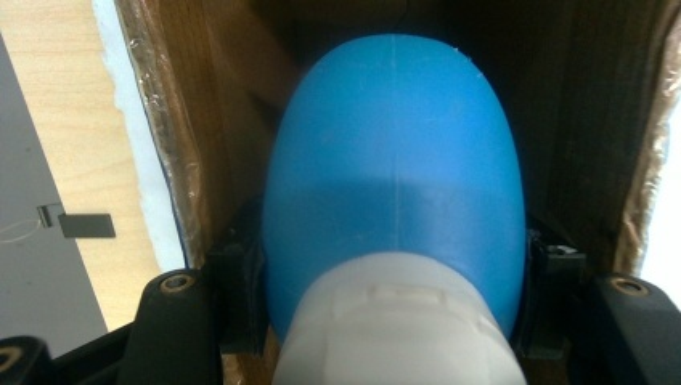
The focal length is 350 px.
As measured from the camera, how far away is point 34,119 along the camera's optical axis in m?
0.260

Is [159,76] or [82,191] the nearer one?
[159,76]

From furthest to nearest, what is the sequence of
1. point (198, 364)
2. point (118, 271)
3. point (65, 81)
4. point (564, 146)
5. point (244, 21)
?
point (118, 271)
point (65, 81)
point (244, 21)
point (564, 146)
point (198, 364)

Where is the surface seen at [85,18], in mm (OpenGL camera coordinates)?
(-169, 116, -229)

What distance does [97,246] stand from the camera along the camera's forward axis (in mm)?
293

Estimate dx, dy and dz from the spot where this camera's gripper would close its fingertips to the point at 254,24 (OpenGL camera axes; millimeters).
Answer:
(-42, 71, -17)

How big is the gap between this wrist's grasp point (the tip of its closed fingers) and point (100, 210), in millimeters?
265

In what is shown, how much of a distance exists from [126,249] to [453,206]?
303 mm

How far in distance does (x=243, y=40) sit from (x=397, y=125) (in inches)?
2.89

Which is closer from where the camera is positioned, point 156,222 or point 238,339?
point 238,339

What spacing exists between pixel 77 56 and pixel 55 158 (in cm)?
8.5

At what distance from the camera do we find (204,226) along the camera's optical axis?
0.069m

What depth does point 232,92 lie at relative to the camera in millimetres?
104

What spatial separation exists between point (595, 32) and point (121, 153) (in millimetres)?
289

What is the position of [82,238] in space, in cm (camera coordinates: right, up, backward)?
(-21.8, -3.8, -29.2)

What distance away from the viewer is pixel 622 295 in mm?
62

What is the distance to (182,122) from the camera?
0.075 metres

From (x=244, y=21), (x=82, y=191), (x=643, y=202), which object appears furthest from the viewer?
(x=82, y=191)

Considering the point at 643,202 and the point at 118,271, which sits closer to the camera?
the point at 643,202

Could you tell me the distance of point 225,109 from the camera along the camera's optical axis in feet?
0.324

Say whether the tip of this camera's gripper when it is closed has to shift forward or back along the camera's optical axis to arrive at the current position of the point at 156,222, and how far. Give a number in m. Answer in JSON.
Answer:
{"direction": "forward", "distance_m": 0.154}

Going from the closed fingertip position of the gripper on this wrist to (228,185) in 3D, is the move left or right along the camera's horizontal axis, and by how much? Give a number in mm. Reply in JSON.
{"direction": "left", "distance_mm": 36}

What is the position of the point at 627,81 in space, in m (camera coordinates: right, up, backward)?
(0.058, 0.023, -0.070)

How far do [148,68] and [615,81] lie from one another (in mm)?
97

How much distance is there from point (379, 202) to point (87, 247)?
12.67 inches

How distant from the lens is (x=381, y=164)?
0.228 ft

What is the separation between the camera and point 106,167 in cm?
26.7
